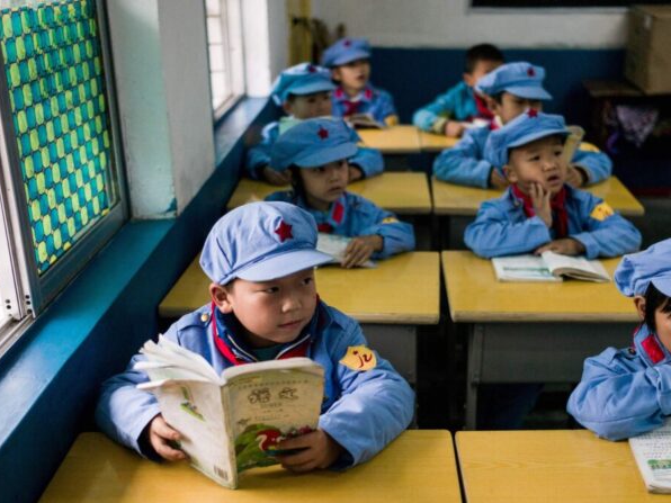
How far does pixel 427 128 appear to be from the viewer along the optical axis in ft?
15.2

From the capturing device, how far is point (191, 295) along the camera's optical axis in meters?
2.43

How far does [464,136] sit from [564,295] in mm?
1737

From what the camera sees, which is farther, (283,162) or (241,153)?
(241,153)

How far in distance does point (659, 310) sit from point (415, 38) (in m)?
4.46

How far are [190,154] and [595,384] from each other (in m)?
1.55

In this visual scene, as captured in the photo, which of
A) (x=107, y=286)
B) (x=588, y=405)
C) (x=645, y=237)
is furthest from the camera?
(x=645, y=237)

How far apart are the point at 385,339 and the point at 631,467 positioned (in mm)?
876

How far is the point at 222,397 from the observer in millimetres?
1369

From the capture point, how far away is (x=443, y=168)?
12.0 ft

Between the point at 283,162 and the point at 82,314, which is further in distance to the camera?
the point at 283,162

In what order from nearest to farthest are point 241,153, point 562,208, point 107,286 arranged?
point 107,286 → point 562,208 → point 241,153

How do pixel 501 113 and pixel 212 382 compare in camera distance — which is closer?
pixel 212 382

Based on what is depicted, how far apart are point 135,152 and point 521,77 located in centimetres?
201

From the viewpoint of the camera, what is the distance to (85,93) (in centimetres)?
220

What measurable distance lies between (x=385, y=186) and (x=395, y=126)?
1.28 m

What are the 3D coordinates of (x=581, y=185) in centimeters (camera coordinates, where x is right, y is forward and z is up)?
(108, 352, 29)

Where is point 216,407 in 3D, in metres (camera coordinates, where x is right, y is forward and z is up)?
(-0.20, 1.40, -0.27)

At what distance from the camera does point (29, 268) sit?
71.2 inches

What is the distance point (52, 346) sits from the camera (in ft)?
5.77

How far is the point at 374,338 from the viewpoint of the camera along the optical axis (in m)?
2.33

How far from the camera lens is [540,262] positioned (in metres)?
2.62

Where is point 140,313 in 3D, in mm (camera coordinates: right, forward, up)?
(-521, 2211, -165)
